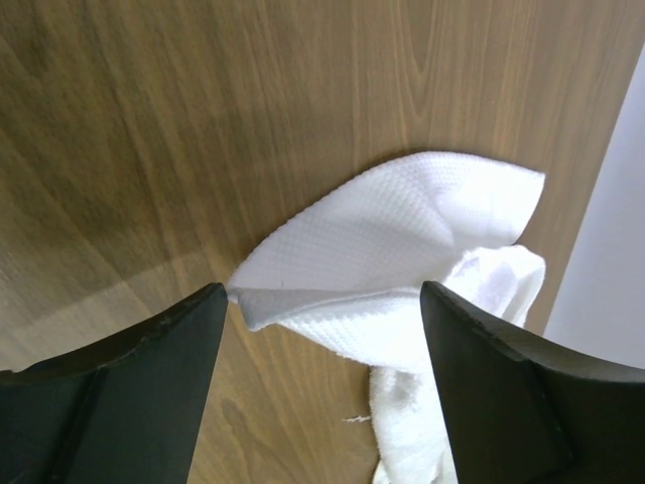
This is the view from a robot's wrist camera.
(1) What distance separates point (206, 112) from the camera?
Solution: Around 14.5 centimetres.
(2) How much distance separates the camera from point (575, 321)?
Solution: Around 68.9 centimetres.
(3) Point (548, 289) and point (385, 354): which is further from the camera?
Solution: Point (548, 289).
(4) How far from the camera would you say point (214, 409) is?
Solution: Around 21.2 centimetres.
